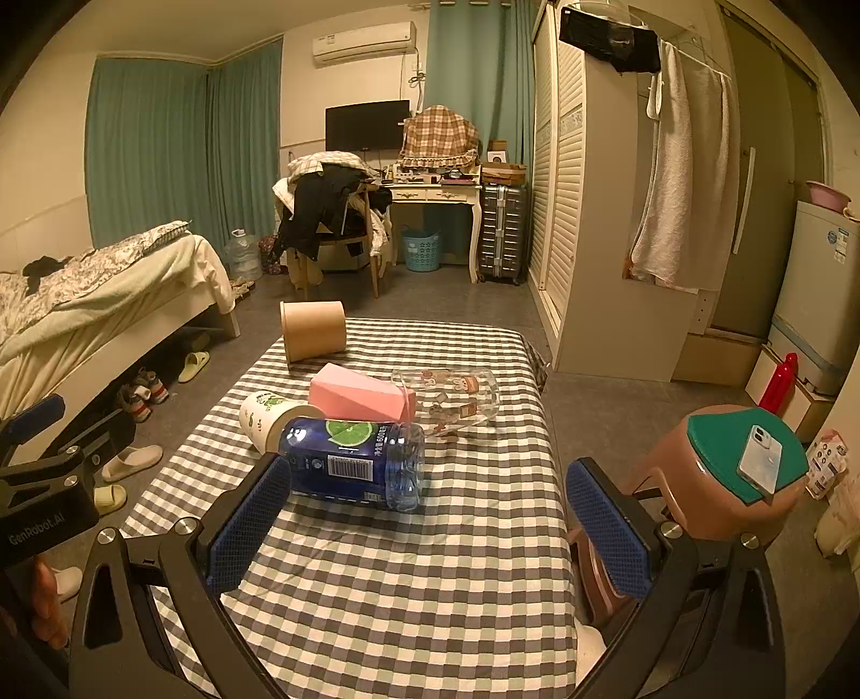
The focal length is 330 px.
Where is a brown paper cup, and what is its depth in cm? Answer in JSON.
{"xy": [315, 326], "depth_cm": 42.3}
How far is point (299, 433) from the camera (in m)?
0.24
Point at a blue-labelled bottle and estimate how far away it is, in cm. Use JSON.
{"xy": [359, 462], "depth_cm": 22.1}
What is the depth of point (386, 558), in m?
0.21
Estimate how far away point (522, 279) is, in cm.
234.8
